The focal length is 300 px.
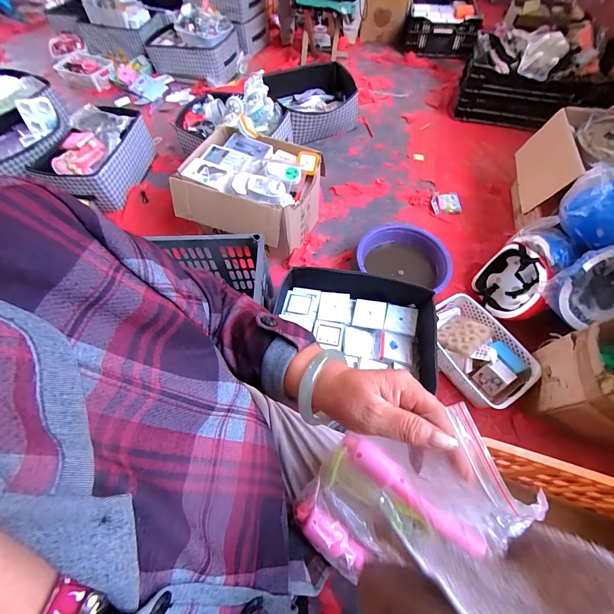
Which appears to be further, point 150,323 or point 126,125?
point 126,125

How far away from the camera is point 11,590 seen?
131 millimetres

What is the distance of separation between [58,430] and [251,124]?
4.567 ft

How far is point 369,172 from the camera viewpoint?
1.362 meters

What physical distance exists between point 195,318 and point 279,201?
27.82 inches

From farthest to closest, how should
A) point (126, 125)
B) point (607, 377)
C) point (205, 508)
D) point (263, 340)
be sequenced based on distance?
point (126, 125), point (607, 377), point (263, 340), point (205, 508)

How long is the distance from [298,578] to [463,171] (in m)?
1.444

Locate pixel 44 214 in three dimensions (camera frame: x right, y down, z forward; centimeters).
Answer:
(-15.7, -5.5, 18.2)

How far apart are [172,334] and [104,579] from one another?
14.3cm

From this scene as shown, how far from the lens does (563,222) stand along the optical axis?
0.813m

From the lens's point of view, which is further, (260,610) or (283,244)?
(283,244)

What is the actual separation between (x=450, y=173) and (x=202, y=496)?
4.741 ft

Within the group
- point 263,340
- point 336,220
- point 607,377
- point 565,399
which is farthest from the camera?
point 336,220

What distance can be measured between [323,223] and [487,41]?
1218 millimetres

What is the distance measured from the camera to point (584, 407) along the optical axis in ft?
2.133

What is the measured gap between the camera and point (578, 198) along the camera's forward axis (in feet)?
2.463

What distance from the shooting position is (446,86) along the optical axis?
1.743m

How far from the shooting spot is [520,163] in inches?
44.47

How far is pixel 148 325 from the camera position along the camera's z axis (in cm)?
22.1

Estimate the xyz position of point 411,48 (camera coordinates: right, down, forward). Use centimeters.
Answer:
(63.7, -156.8, 184.8)

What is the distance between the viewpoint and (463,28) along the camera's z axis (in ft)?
5.559

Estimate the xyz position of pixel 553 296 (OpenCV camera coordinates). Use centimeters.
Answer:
(63.7, -2.7, 78.8)

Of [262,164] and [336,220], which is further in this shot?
[336,220]
